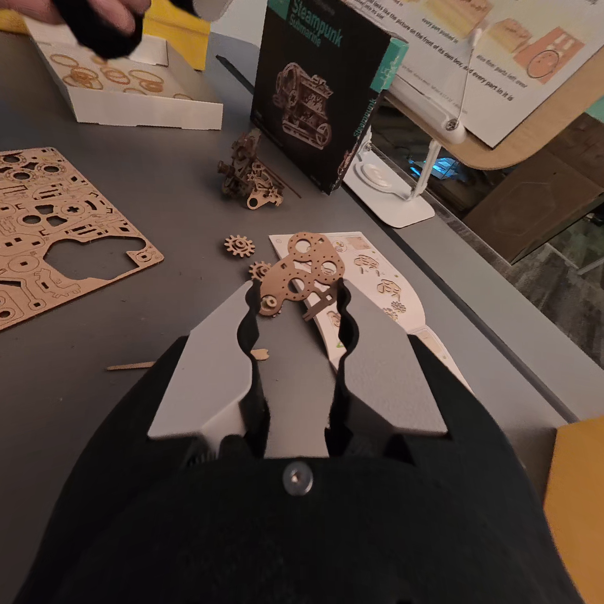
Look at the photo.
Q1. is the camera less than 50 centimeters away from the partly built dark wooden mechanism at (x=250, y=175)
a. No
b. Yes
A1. b

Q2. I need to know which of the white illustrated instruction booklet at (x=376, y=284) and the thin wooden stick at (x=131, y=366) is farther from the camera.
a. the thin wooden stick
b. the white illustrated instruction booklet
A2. b

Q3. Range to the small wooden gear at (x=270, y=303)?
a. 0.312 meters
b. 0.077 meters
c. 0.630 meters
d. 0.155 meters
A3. d

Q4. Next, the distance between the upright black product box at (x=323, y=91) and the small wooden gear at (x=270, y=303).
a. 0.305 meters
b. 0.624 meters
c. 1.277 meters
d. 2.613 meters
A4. a

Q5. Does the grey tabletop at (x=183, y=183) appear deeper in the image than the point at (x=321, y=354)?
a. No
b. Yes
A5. b

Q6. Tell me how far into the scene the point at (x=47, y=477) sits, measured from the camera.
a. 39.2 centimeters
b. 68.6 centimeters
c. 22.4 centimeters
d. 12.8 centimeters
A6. d

